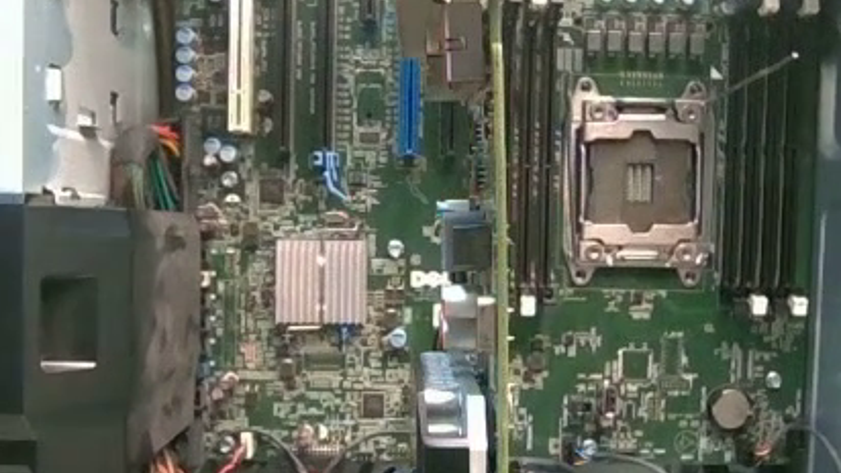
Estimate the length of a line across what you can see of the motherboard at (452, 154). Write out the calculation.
Physical size ≈ 30.8 cm
Endpoints: (184, 154), (811, 154)
Size in pixels = 811 - 184 = 627 px
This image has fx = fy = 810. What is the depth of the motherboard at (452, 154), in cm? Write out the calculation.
Distance from the camera = focal length * physical size / size in pixels = 810 * 30.8 / 627 = 39.8 cm
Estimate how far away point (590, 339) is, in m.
0.40
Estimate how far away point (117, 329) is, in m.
0.28
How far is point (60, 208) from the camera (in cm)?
25.6
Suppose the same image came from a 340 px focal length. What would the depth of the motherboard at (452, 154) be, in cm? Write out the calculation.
Distance from the camera = focal length * physical size / size in pixels = 340 * 30.8 / 627 = 16.7 cm
